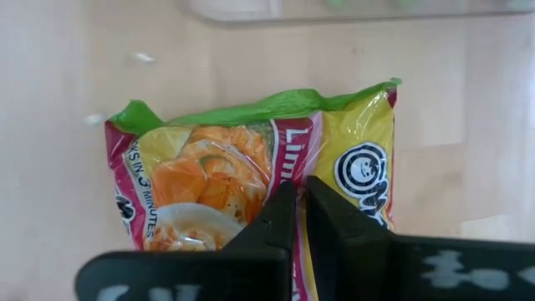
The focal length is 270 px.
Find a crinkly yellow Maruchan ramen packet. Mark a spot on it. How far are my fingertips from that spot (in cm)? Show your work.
Where the fingertips would meet: at (293, 197), depth ≈ 10.9 cm
Crinkly yellow Maruchan ramen packet: at (201, 164), depth ≈ 9.3 cm
Forward = object depth − fingertip depth = 9.3 − 10.9 = -1.6 cm
Right of the fingertips ≈ -3.3 cm
Down from the fingertips ≈ -1.4 cm
Distance = √(forward² + right² + down²) = √((-1.6)² + (-3.3)² + (-1.4)²) = 3.9 cm
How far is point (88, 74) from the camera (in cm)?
10.2
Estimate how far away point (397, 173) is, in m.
0.14
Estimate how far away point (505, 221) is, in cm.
15.4
